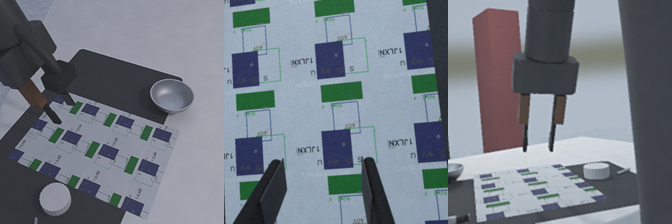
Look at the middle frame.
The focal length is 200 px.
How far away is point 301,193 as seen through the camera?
7.31 inches

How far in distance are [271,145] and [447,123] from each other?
0.17 metres

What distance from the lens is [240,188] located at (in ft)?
0.64

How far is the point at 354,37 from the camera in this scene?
19.1cm

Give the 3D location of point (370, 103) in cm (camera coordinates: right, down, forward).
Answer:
(3.3, -0.8, 18.4)

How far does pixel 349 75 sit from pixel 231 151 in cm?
13.7

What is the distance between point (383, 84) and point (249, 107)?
0.13 m

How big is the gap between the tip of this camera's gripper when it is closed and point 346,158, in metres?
0.08

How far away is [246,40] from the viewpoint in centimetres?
20.4

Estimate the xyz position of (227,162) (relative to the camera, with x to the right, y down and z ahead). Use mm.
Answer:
(-106, 49, 197)

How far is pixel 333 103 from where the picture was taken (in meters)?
0.19

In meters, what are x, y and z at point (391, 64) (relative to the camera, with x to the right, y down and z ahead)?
(0.053, -0.045, 0.184)

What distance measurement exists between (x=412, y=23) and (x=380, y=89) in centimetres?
7.1

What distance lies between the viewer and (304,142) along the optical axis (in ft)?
0.62

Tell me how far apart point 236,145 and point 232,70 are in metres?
0.07

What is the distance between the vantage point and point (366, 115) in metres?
0.18

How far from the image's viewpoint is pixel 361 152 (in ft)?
0.59

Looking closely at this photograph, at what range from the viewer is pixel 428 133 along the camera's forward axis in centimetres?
17.5

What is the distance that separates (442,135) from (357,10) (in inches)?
5.63
